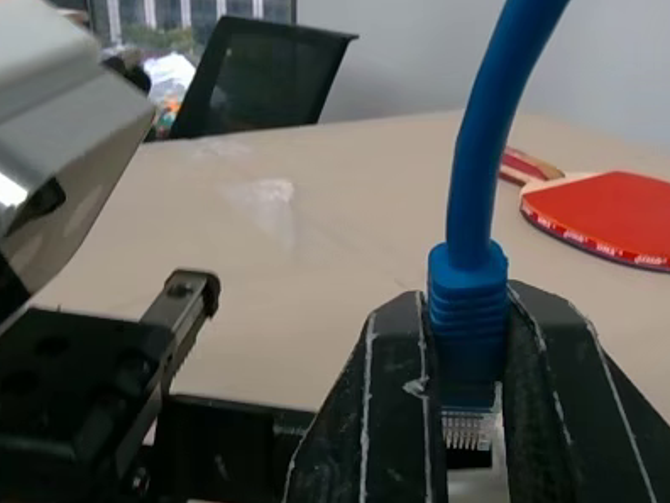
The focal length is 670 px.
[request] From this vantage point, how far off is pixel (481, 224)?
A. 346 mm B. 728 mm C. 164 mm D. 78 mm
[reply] D. 78 mm
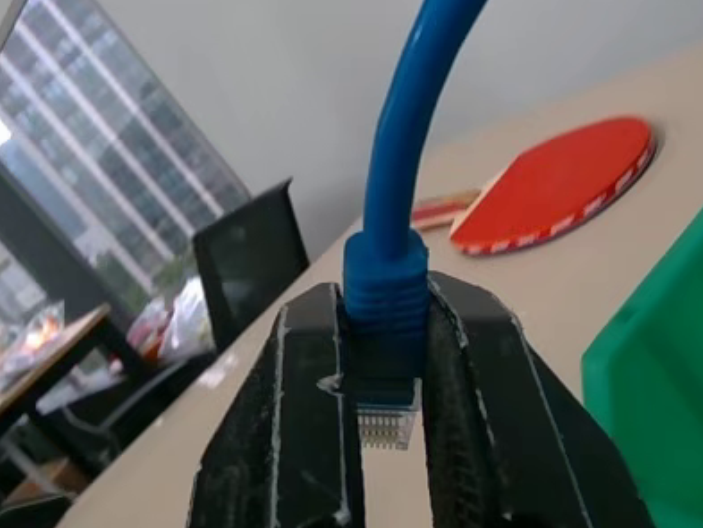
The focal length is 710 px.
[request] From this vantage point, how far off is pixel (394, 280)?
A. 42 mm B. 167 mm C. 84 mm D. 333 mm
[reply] C. 84 mm
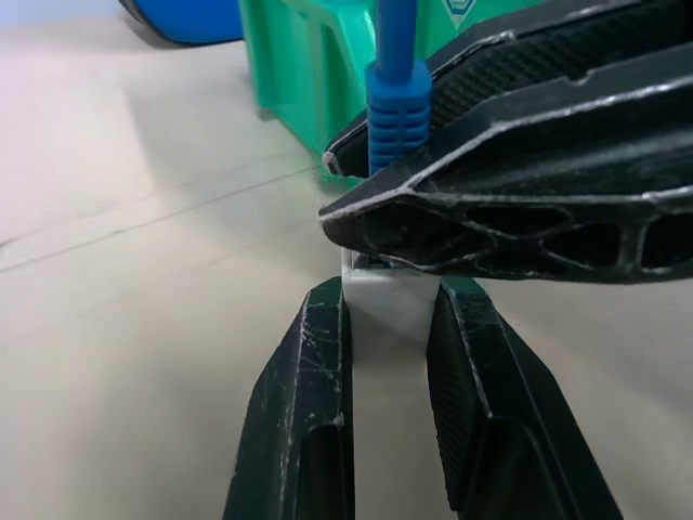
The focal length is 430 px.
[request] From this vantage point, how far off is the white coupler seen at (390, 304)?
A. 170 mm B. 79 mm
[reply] B. 79 mm
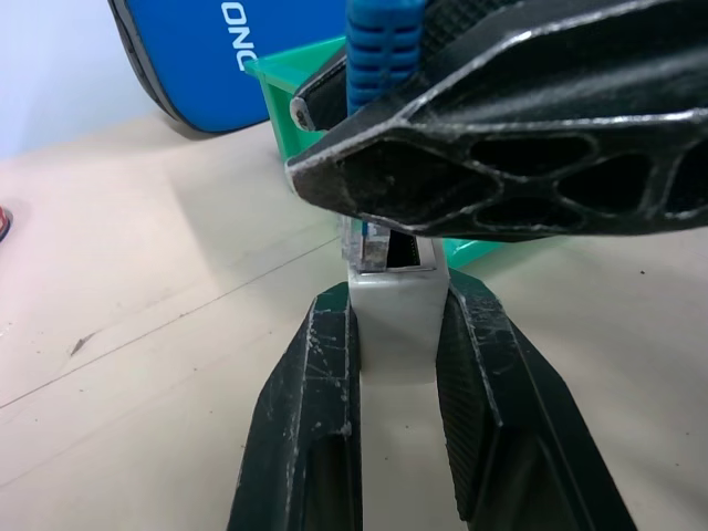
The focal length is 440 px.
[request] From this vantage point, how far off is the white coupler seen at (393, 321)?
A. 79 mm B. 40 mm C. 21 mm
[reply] A. 79 mm
